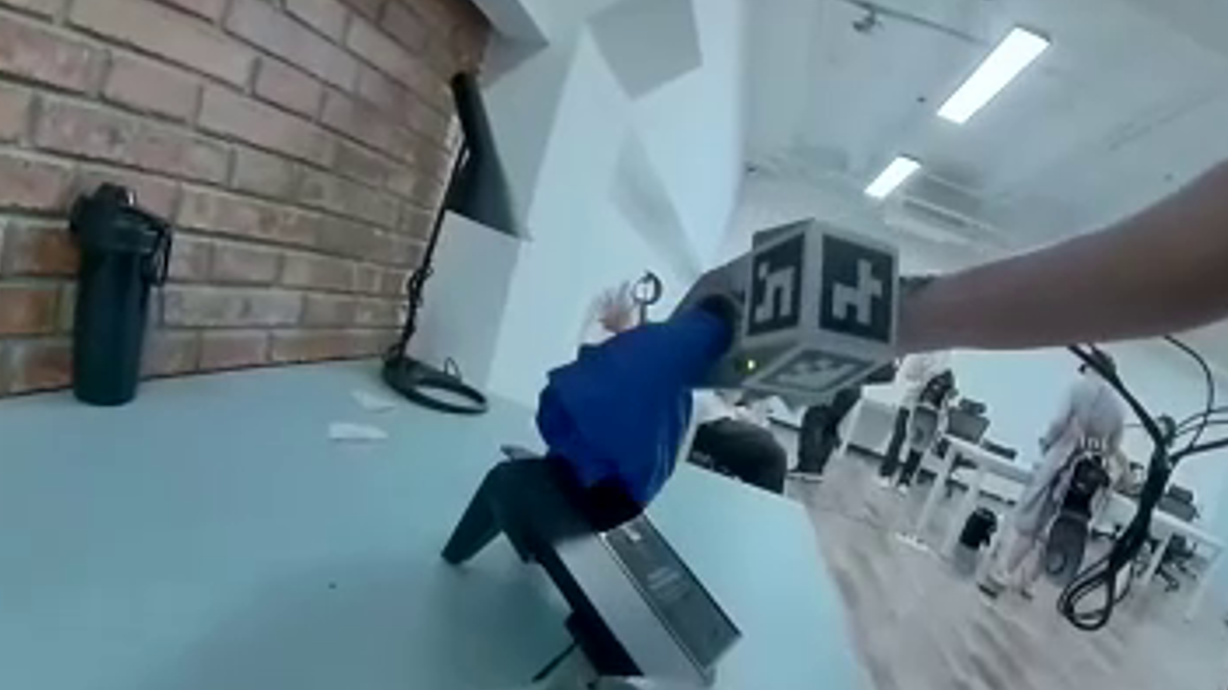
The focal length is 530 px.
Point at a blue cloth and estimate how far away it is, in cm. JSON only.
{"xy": [617, 408], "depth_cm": 37.0}
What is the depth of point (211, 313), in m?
0.59
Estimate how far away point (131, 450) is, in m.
0.38
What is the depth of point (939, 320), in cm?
29.5
